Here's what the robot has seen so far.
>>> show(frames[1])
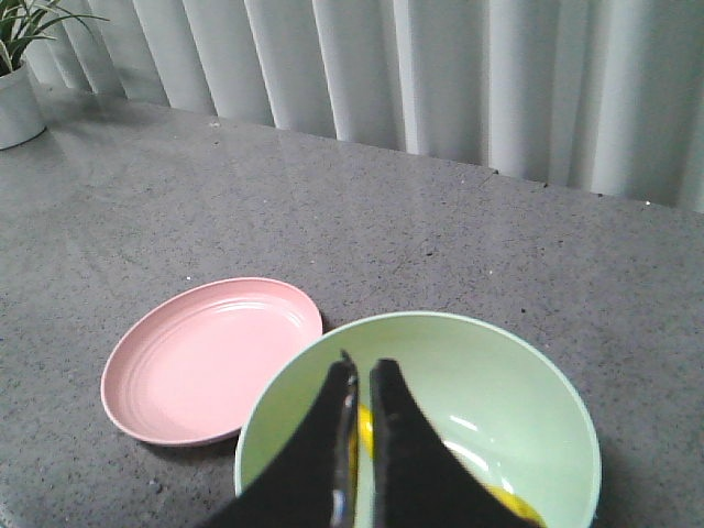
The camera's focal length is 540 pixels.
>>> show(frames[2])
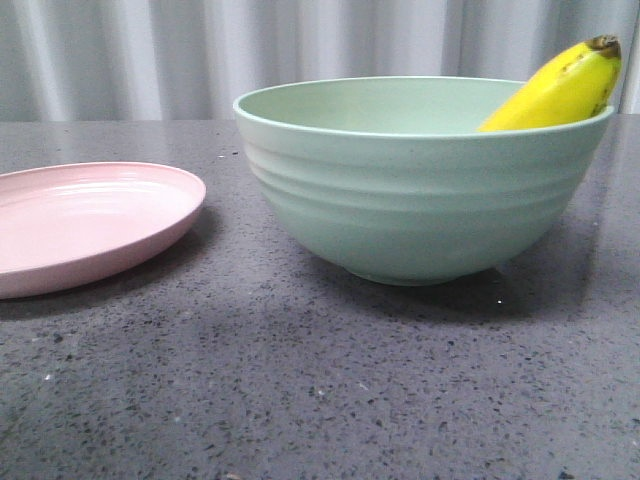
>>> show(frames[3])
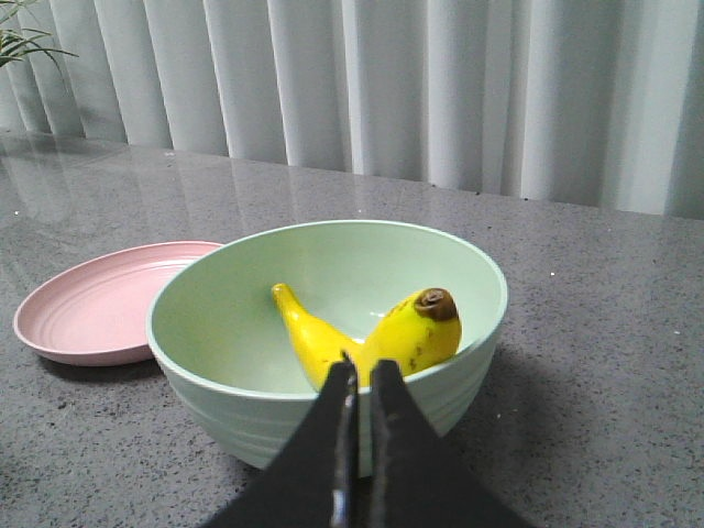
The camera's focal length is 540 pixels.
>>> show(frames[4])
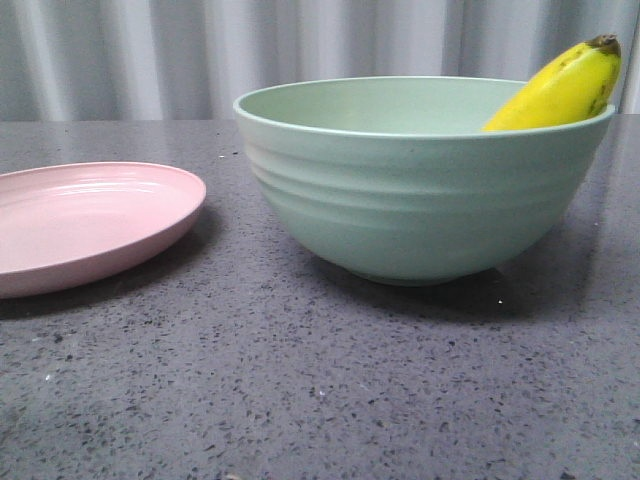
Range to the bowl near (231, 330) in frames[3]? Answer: 14.0 in
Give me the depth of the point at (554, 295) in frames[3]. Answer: 18.3 in
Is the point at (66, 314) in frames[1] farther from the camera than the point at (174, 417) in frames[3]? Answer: Yes
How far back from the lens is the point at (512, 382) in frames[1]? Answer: 13.7 in
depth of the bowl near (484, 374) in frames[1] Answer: 14.3 in
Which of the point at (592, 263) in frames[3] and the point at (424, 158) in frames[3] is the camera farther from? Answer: The point at (424, 158) in frames[3]
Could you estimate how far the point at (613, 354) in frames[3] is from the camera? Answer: 15.1 in
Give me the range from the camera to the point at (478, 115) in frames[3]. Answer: 27.8 in
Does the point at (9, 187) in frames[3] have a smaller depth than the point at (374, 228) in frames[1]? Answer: No
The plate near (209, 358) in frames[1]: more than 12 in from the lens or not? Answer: Yes
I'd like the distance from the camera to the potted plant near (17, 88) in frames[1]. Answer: 42.1 in
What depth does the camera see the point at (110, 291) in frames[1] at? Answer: 24.8 in
